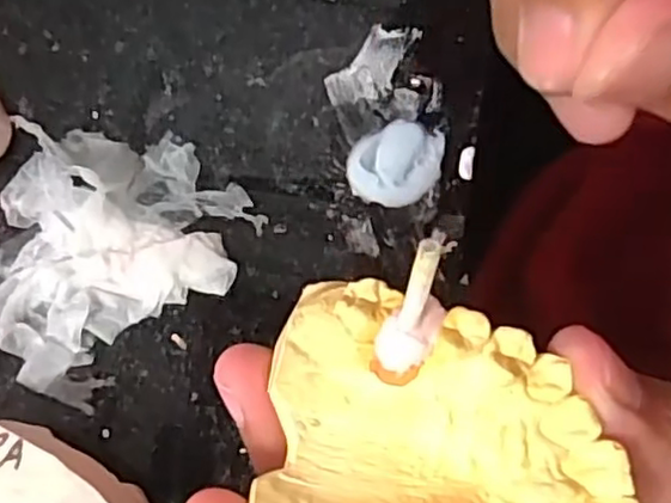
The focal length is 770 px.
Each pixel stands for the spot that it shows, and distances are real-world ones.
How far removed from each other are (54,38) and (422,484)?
132mm

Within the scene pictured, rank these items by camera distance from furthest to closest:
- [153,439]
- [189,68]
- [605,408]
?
[189,68] → [153,439] → [605,408]

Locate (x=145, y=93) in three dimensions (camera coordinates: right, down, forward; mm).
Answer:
(-45, -37, 178)

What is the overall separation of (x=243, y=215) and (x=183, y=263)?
0.018 metres

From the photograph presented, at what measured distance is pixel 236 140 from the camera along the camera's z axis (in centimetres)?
17.8

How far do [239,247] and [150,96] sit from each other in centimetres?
4.2

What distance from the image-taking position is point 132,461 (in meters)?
0.155

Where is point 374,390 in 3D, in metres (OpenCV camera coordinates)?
(0.006, 0.022, 0.121)

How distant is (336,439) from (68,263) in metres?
0.077

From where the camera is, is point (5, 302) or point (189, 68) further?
point (189, 68)

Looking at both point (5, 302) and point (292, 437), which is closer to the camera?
point (292, 437)

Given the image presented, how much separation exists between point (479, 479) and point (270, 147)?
0.092 meters

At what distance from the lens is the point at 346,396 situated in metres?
0.122

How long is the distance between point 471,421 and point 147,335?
0.251ft

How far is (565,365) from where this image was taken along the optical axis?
0.382 feet

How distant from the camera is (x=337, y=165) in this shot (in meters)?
0.179

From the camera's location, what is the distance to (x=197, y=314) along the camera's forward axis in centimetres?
16.6

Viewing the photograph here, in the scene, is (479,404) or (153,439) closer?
(479,404)

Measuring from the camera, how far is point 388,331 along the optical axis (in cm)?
11.8

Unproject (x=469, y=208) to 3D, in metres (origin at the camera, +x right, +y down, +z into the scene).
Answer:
(0.030, -0.010, 0.180)

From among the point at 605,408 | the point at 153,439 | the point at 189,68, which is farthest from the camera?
the point at 189,68

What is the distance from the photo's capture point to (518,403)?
4.61 inches

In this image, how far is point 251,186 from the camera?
0.574ft
